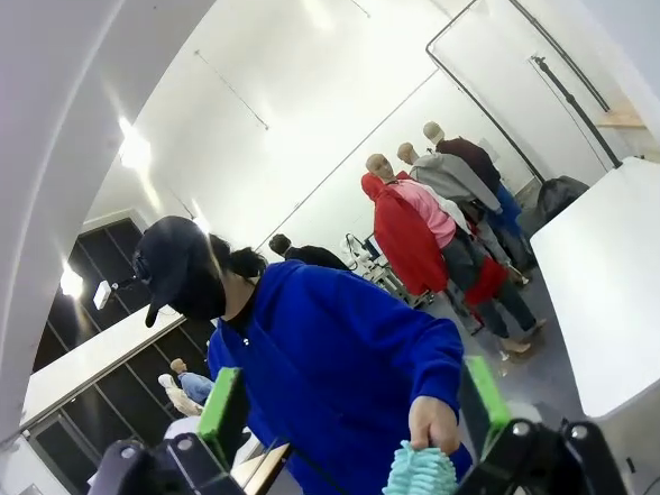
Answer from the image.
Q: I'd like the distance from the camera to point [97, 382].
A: 563cm
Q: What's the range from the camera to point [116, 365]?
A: 586cm
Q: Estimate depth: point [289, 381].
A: 77cm
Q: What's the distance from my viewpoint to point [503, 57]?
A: 316cm
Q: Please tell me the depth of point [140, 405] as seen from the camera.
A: 592cm
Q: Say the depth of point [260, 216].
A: 540cm
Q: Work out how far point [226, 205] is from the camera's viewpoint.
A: 550cm
